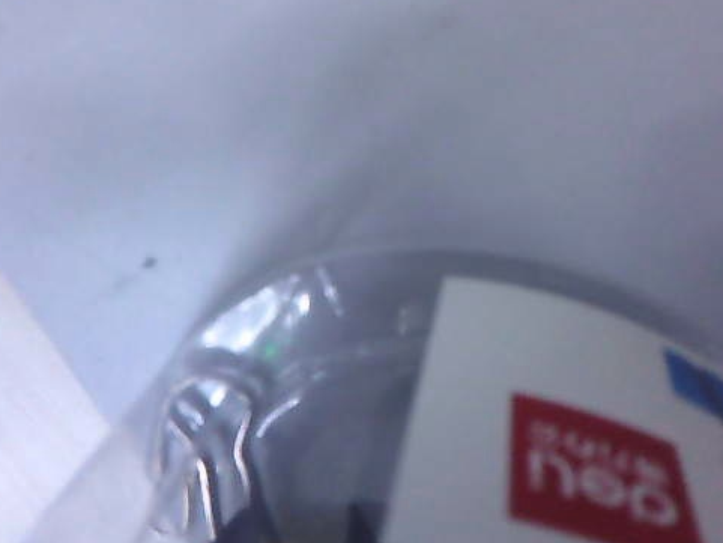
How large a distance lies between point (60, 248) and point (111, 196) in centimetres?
1.2

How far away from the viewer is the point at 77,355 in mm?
101

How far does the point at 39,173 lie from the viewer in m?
0.088

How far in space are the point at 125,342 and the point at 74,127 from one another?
31 millimetres

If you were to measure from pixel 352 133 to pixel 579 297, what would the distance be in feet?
0.107

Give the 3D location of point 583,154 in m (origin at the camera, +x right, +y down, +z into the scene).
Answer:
(0.024, -0.013, 0.072)

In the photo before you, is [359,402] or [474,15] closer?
[474,15]

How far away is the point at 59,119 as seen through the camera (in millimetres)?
84

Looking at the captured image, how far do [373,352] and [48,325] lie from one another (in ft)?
0.158

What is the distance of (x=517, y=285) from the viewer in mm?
81

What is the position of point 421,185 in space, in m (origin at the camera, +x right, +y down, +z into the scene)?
(0.007, -0.010, 0.078)

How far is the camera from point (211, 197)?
8.5 centimetres

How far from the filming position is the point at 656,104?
0.068 meters

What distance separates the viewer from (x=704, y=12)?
0.210 feet

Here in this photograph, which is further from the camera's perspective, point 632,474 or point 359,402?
point 359,402

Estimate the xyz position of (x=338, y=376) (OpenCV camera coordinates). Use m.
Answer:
(-0.003, 0.014, 0.091)

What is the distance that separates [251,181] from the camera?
0.270ft

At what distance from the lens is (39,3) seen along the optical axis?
78 mm

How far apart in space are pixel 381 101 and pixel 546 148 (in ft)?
0.061

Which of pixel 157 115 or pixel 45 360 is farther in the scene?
pixel 45 360
